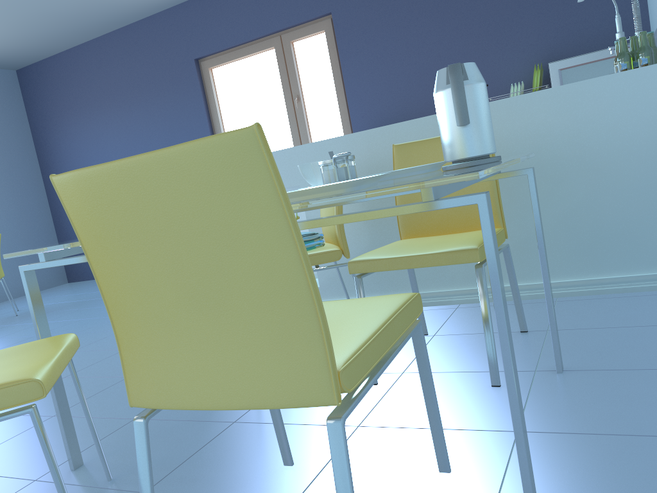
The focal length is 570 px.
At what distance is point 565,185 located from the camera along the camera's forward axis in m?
2.16

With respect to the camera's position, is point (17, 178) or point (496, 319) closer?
point (496, 319)

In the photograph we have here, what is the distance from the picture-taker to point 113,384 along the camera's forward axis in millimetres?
2219

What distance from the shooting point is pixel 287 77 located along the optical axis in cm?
506

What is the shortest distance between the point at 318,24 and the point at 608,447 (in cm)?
441

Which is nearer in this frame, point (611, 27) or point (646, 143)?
point (646, 143)

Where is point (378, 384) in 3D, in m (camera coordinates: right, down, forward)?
(0.15, 0.41, 1.69)

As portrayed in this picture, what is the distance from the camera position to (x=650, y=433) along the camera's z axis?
45.2 inches

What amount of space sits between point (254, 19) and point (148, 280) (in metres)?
4.75

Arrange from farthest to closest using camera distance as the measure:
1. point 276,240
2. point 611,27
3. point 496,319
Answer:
point 611,27
point 496,319
point 276,240

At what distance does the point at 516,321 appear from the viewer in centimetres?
204

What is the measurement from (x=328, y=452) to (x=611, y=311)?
3.88ft

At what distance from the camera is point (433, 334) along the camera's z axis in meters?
2.08

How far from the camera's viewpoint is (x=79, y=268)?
261 inches

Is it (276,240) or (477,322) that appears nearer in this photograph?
(276,240)

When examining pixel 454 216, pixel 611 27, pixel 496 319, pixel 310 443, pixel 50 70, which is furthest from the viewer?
pixel 50 70

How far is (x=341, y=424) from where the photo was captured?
740mm

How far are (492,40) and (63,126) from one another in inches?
184

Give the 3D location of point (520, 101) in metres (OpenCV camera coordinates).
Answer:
(0.73, -0.56, 2.18)

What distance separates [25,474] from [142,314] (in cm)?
103

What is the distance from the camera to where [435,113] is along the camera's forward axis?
14.8 ft

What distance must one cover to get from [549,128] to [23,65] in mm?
6154

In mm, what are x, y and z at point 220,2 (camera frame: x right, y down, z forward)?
(-982, -2212, 5168)
